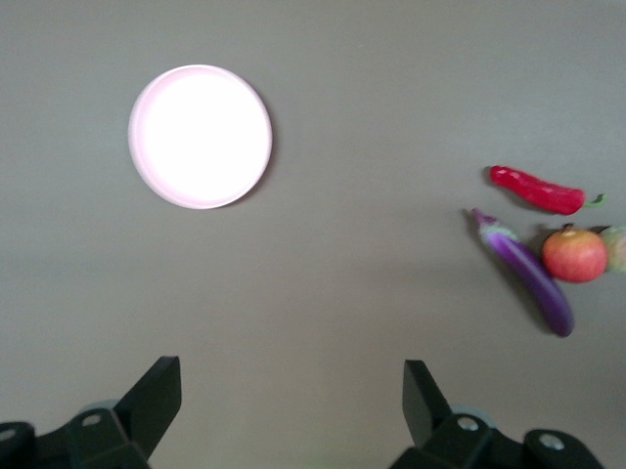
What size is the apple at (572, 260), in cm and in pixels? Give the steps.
Actual size ≈ 7.6 cm
Endpoints: (565, 281), (583, 229)
Size in the image = √((583 - 565)² + (281 - 229)²) = 55 px
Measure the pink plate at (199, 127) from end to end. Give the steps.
Actual size ≈ 19.9 cm
Endpoints: (200, 64), (200, 208)
Size in the image = 208 - 64 = 144 px
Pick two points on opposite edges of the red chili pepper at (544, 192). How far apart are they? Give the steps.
Actual size ≈ 3.6 cm
Endpoints: (540, 207), (548, 182)
Size in the image = √((548 - 540)² + (207 - 182)²) = 26 px
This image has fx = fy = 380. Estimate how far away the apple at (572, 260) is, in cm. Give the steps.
Depth = focal length × actual size / size in the image = 380 × 7.6 / 55 = 52.5 cm
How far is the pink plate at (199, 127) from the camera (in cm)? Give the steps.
Depth = focal length × actual size / size in the image = 380 × 19.9 / 144 = 52.5 cm
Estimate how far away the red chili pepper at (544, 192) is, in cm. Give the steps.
Depth = focal length × actual size / size in the image = 380 × 3.6 / 26 = 52.6 cm
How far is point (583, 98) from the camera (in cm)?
53.6
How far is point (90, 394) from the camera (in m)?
0.635
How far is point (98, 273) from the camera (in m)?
0.598
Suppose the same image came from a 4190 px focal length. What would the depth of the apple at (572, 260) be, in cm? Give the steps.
Depth = focal length × actual size / size in the image = 4190 × 7.6 / 55 = 579.0 cm
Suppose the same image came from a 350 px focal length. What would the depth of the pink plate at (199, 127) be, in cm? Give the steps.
Depth = focal length × actual size / size in the image = 350 × 19.9 / 144 = 48.4 cm
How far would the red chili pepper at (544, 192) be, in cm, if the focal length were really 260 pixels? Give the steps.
Depth = focal length × actual size / size in the image = 260 × 3.6 / 26 = 36.0 cm
